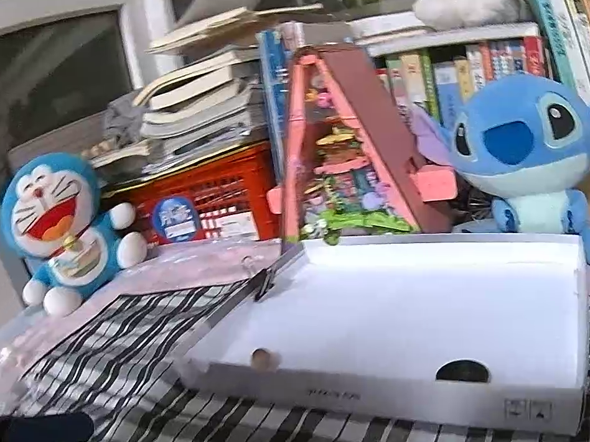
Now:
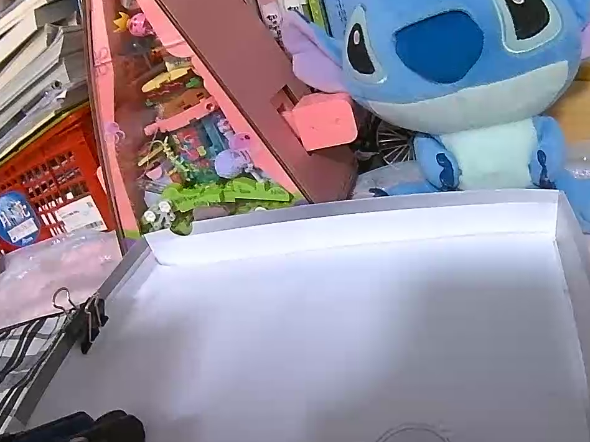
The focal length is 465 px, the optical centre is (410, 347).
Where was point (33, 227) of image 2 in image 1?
[191, 229]
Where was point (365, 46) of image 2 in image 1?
[466, 138]
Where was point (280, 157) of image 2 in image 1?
[409, 202]
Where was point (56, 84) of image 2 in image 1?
[241, 124]
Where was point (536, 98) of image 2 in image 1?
[567, 177]
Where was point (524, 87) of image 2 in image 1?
[559, 170]
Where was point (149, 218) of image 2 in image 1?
[307, 230]
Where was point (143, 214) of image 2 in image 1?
[303, 227]
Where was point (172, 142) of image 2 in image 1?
[333, 181]
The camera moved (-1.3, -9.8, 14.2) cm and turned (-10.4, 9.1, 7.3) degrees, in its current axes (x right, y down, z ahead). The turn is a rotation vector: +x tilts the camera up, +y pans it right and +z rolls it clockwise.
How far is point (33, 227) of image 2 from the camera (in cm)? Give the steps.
Match in image 1: (191, 229)
Lens distortion: too large to triangulate
Depth by eye ~ 40.0 cm
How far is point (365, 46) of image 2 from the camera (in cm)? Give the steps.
Match in image 1: (466, 138)
Lens distortion: too large to triangulate
Depth by eye ~ 22.0 cm
